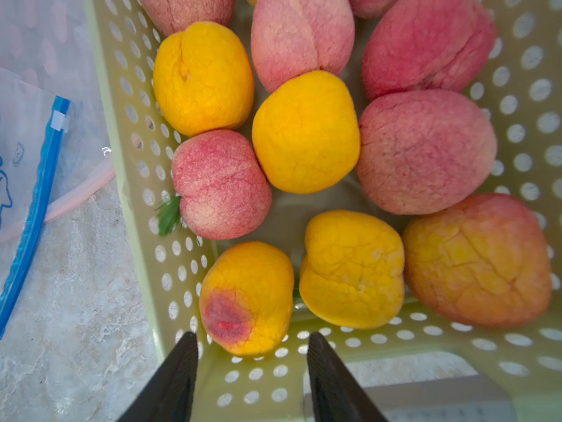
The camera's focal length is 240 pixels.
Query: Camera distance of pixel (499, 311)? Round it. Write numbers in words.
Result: twelve centimetres
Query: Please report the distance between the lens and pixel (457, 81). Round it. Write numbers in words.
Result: fourteen centimetres
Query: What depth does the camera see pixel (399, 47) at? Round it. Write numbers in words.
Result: fourteen centimetres
